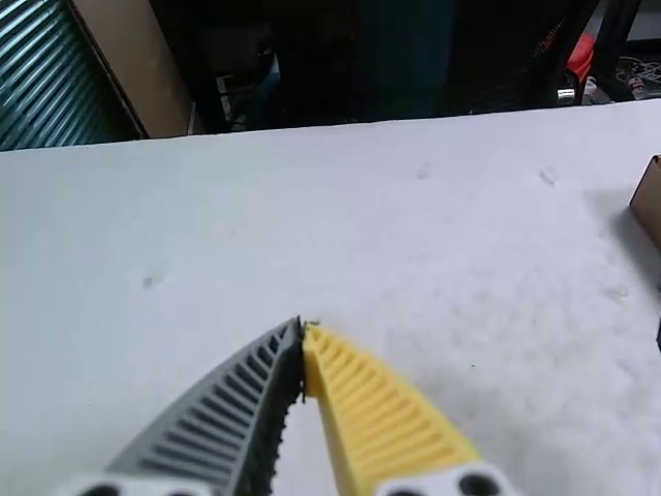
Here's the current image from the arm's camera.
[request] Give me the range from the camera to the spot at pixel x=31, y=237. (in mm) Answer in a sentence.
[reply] The spot at pixel x=31, y=237 is at a depth of 398 mm.
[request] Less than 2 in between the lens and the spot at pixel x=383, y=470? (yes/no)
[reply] no
